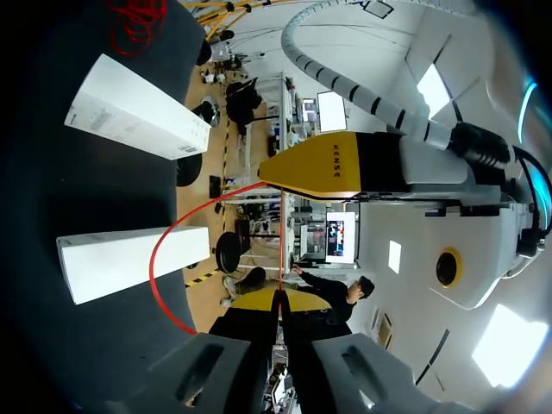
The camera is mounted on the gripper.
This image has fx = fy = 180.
camera-to-spot at 150,245 distance (cm): 19.7
less depth (the spot at 274,139 vs the spot at 356,179): spot at 356,179
the spot at 246,70 to the spot at 203,135 straight line (cm): 295.5
the spot at 418,285 to the spot at 333,153 depth separation (cm): 188.7
camera proximity the spot at 246,70 vs the spot at 203,135: spot at 203,135
spatial distance the spot at 333,153 to the spot at 356,179 (cm): 1.5
